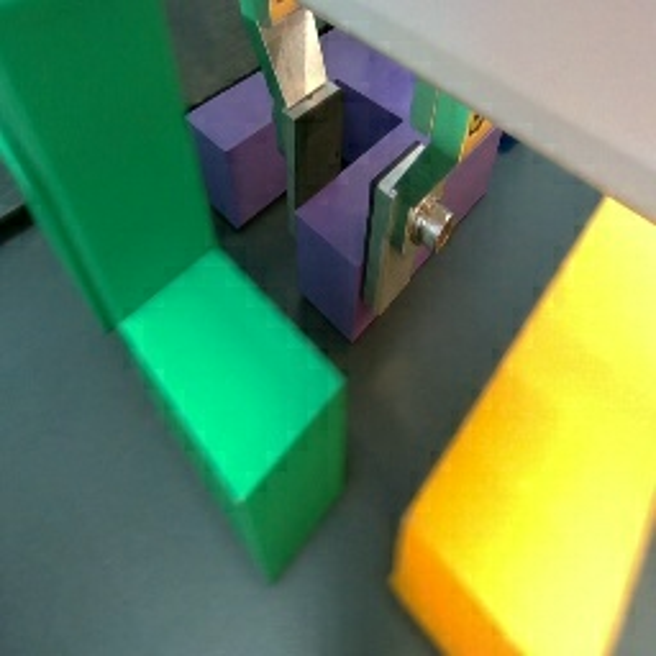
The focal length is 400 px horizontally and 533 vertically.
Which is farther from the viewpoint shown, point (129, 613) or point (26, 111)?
point (129, 613)

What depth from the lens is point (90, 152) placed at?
0.08 metres

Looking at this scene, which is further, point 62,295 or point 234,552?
point 62,295

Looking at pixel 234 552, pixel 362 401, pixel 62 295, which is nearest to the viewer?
pixel 234 552

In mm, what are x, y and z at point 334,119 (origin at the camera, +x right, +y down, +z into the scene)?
(5, -61, 154)

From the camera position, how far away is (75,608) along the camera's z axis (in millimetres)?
111

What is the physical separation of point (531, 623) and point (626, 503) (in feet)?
0.10

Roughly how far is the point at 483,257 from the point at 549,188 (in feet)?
0.18

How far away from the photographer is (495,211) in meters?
0.19

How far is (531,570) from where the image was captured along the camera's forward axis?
0.255ft

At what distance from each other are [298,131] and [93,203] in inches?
3.11

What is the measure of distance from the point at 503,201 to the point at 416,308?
7.2cm

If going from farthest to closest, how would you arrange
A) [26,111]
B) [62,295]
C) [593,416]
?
[62,295] → [593,416] → [26,111]

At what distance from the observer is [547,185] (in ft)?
0.65

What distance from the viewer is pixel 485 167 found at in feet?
0.59

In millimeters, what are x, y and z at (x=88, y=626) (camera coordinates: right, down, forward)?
(-63, 61, 108)

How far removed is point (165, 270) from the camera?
105 mm

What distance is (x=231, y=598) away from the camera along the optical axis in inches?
4.37

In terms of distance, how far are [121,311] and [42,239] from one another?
0.12 metres

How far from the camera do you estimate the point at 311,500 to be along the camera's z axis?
0.11 meters

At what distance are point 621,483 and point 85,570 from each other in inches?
5.48

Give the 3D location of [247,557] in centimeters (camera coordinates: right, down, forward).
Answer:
(-2.1, 4.9, 11.6)

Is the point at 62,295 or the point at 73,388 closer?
the point at 73,388
